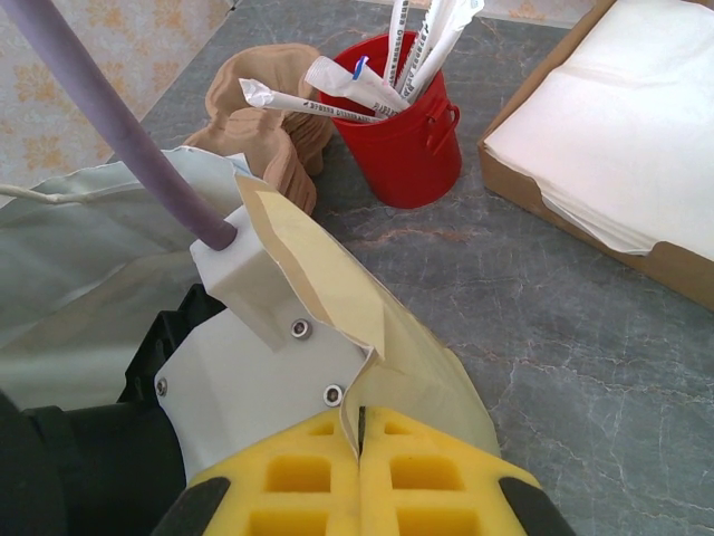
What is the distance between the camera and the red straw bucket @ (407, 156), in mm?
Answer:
340 millimetres.
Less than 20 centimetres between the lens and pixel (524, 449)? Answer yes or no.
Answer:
No.
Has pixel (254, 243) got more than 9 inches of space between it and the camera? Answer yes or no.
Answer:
No.
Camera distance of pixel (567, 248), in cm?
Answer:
34.0 centimetres.
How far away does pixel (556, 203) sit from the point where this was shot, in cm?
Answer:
31.4 centimetres.
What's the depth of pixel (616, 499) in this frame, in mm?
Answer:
265 millimetres.
